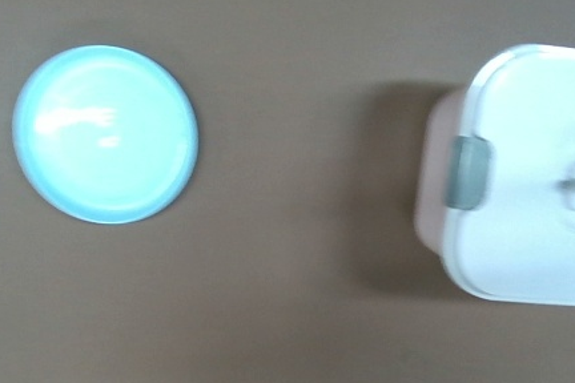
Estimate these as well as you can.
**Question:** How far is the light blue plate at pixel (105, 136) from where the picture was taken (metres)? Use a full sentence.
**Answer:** In this image, the depth of the light blue plate at pixel (105, 136) is roughly 0.560 m.

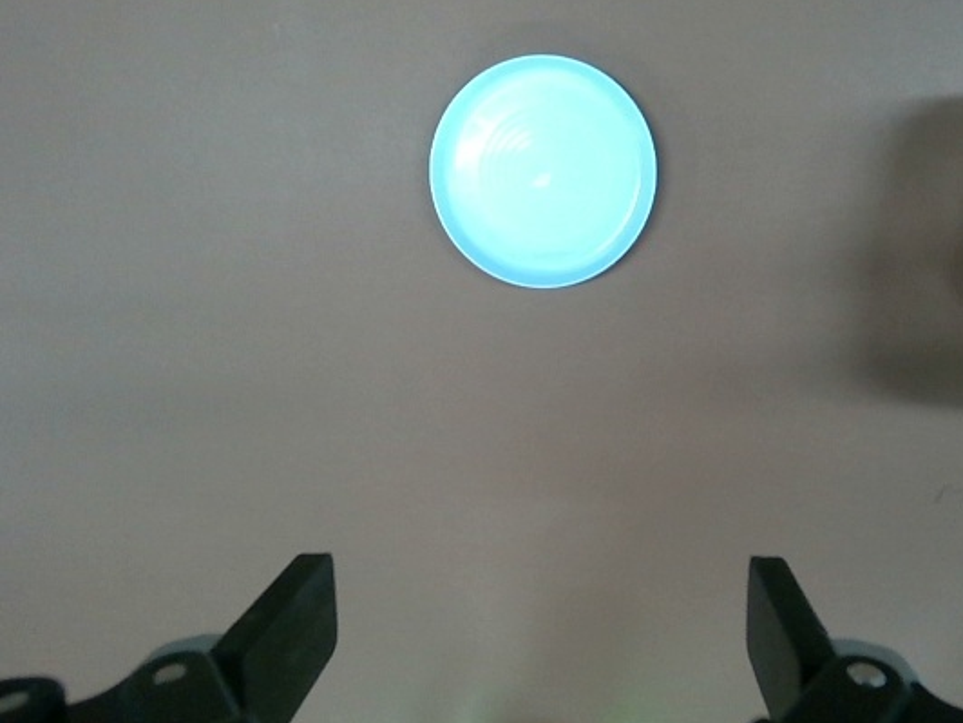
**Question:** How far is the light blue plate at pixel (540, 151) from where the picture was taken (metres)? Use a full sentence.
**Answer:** In this image, the depth of the light blue plate at pixel (540, 151) is roughly 0.578 m.

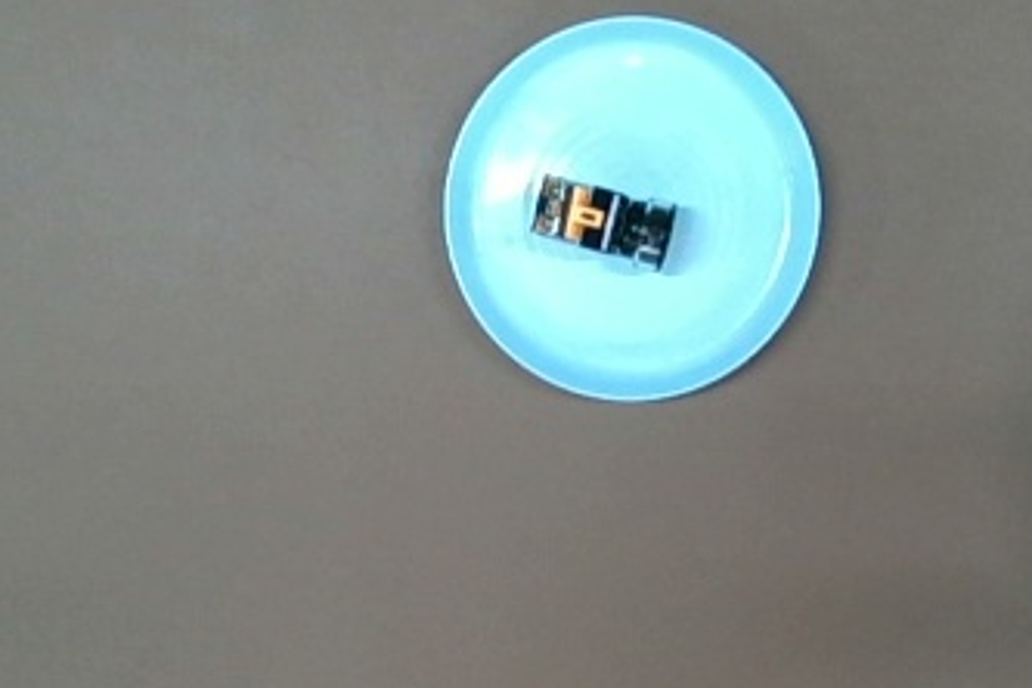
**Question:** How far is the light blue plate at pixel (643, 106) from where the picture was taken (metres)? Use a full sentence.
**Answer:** In this image, the depth of the light blue plate at pixel (643, 106) is roughly 0.593 m.

